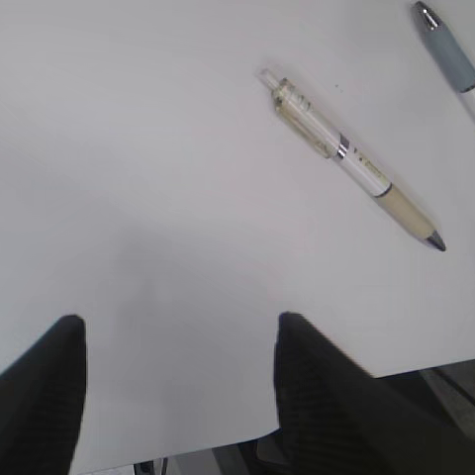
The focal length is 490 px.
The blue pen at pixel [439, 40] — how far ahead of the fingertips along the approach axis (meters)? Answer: Close to 0.185 m.
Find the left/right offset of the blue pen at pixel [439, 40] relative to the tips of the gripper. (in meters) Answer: About 0.142 m right, I think.
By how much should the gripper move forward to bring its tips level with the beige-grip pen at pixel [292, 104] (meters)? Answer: That'd be 0.164 m.
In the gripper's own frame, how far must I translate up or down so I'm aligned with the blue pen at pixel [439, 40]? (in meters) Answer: The gripper should go 0.069 m up.
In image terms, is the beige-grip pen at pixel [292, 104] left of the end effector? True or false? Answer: false
